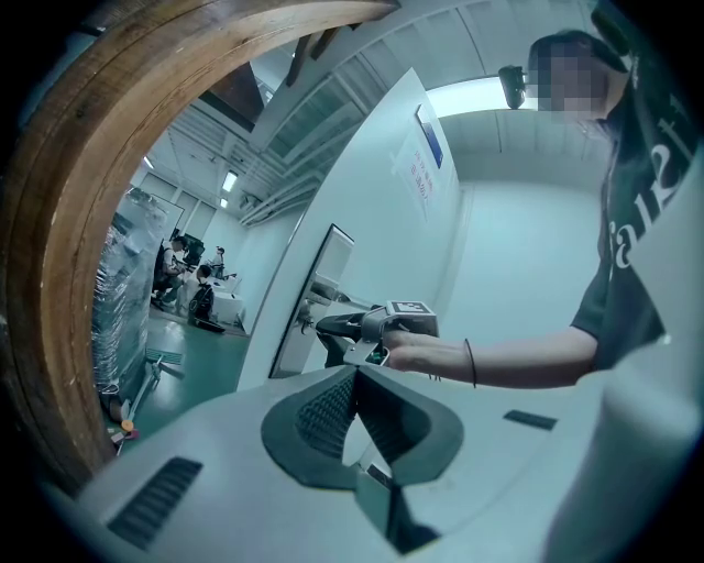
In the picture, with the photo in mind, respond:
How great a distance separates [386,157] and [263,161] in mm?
2550

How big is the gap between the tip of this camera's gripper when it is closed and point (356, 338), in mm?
147

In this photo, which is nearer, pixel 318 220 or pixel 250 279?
pixel 318 220

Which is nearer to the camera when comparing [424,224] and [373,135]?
[373,135]

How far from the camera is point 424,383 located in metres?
0.076

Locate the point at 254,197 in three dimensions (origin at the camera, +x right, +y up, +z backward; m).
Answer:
(-2.362, 2.032, -3.373)

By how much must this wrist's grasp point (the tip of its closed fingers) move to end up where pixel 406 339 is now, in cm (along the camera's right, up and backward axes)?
(6.5, -2.6, -10.8)

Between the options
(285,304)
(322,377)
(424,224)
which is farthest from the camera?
(424,224)

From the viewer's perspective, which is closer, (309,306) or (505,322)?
(309,306)

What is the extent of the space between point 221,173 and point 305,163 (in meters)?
2.057

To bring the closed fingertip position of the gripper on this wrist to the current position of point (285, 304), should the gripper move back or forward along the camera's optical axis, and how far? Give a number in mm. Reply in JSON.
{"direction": "forward", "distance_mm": 164}

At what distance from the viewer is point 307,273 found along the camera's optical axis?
0.294 meters

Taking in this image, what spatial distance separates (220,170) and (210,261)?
2.305 m

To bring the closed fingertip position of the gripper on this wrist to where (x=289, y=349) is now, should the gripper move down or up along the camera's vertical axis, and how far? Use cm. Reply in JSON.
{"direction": "down", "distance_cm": 7.6}

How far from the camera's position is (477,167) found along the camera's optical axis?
3.239 ft

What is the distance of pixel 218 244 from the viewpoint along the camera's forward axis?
3649mm

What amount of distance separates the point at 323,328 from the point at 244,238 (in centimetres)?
505.5

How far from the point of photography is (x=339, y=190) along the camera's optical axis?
11.73 inches

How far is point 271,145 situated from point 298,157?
0.397 metres

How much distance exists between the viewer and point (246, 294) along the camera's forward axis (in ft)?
10.750

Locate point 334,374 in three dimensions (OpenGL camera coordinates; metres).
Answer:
(-0.011, -0.055, -0.090)

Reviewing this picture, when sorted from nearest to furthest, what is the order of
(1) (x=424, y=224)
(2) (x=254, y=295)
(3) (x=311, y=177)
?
1. (1) (x=424, y=224)
2. (3) (x=311, y=177)
3. (2) (x=254, y=295)

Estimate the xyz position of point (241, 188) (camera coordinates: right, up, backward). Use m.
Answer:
(-2.570, 2.154, -3.087)

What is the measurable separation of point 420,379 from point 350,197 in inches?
13.20

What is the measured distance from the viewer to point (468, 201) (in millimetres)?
973

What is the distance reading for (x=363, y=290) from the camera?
41.8 centimetres

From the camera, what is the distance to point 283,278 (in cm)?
26.3
